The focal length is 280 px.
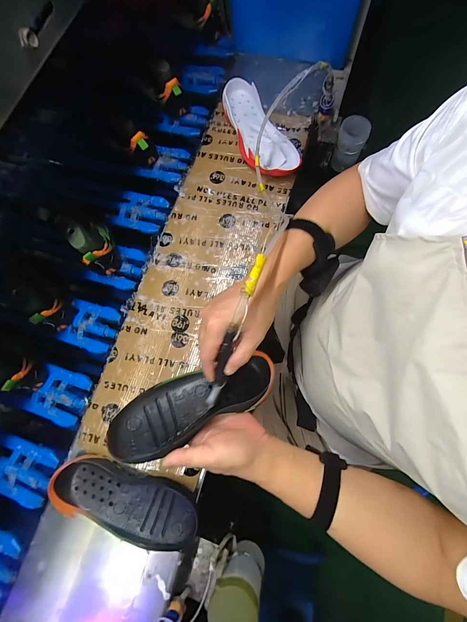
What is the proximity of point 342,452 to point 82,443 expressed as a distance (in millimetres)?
441

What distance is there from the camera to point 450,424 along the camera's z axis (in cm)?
20.8

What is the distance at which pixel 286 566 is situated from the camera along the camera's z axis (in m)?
0.914

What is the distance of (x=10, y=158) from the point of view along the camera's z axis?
34.77 inches

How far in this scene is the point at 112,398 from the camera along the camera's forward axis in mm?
515

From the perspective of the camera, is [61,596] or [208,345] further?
[61,596]

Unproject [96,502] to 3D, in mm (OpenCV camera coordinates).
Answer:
(-213, 295, 470)

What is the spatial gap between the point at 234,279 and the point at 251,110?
376 millimetres

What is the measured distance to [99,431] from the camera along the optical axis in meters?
0.507

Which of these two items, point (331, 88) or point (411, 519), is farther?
point (331, 88)

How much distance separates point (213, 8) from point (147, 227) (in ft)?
1.726

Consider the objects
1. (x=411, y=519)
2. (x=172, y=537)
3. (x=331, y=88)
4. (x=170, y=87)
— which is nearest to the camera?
(x=411, y=519)

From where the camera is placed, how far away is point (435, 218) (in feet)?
0.732

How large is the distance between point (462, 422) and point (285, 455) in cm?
22.7

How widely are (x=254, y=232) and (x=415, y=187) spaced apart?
33.0cm

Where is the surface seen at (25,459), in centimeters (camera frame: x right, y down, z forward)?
(-37.2, 26.1, 53.9)

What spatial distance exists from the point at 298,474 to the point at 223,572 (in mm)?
271

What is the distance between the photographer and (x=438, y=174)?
0.226 metres

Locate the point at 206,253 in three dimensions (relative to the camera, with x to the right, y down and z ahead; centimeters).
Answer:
(-5.3, -11.9, 55.5)

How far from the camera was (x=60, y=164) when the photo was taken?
753 millimetres

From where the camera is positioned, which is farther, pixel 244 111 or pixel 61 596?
pixel 244 111

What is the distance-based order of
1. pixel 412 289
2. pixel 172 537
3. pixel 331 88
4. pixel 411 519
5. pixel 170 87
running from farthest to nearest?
pixel 170 87 > pixel 331 88 > pixel 172 537 > pixel 411 519 > pixel 412 289

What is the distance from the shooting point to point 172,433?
15.00 inches
